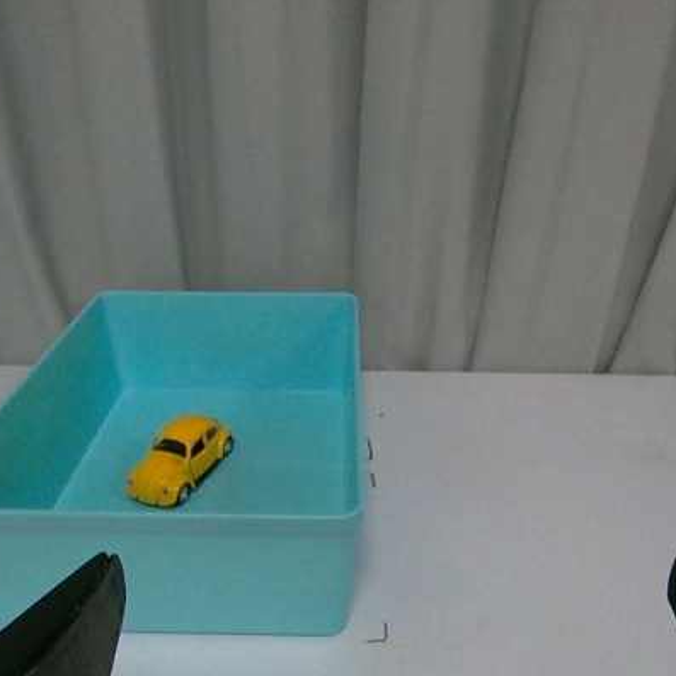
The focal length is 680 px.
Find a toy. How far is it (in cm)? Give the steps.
Pixel: (193, 443)
Opposite edges: (140, 500), (215, 419)
Size in the image = √((215 - 140)² + (500 - 419)²) = 110 px
True size ≈ 8.5 cm
Depth = focal length × true size / size in the image = 680 × 8.5 / 110 = 52.5 cm
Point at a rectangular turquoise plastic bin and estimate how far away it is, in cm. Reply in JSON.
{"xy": [298, 494], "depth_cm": 52.4}
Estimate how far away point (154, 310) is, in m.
0.60
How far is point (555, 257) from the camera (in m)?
0.61
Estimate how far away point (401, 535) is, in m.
0.49
